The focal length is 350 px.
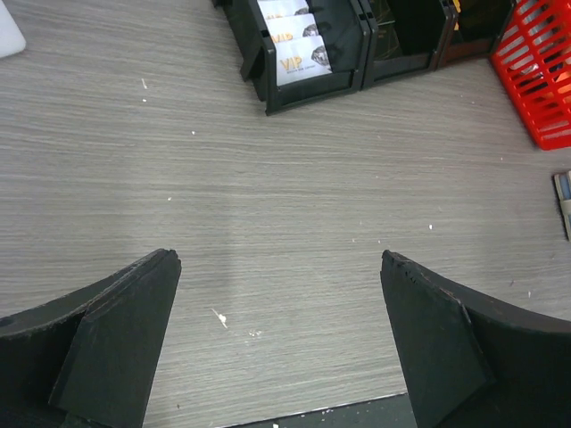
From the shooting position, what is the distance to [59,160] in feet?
1.015

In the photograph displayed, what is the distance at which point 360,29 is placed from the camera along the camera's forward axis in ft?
1.152

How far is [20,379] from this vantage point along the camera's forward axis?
0.060 m

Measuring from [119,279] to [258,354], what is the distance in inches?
10.29

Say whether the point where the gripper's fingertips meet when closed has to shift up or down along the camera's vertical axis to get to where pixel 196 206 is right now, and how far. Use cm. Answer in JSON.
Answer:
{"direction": "up", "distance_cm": 2.8}

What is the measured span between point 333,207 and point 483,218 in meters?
0.224

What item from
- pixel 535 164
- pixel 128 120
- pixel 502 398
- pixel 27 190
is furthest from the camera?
pixel 535 164

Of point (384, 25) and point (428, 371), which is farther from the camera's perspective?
point (384, 25)

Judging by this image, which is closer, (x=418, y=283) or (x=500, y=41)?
(x=418, y=283)

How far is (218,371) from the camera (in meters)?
0.329

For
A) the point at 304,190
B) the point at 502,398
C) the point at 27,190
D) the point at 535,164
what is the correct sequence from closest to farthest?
the point at 502,398, the point at 27,190, the point at 304,190, the point at 535,164

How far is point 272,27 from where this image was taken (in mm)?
386

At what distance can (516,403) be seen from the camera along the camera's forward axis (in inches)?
2.65

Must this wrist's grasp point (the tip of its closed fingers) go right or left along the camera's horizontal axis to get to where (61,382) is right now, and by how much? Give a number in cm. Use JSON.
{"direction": "left", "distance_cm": 4.3}

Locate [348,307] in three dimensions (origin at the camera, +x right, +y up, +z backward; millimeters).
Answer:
(68, -100, -384)

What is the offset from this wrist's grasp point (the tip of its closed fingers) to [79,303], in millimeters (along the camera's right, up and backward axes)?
(-51, -5, 58)

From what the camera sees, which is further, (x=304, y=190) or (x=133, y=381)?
(x=304, y=190)

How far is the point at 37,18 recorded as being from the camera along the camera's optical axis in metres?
0.321

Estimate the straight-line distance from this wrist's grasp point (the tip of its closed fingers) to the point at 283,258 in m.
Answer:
0.219

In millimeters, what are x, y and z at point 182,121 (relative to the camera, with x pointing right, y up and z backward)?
(-105, 95, -352)

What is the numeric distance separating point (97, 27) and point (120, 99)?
0.076m

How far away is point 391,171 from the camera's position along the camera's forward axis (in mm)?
428

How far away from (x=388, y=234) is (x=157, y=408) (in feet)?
0.976

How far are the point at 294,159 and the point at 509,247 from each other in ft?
1.078

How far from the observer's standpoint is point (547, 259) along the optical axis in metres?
0.498

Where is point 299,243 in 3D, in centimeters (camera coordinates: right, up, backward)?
(1.4, -3.0, -37.5)

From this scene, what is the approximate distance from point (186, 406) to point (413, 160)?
373mm
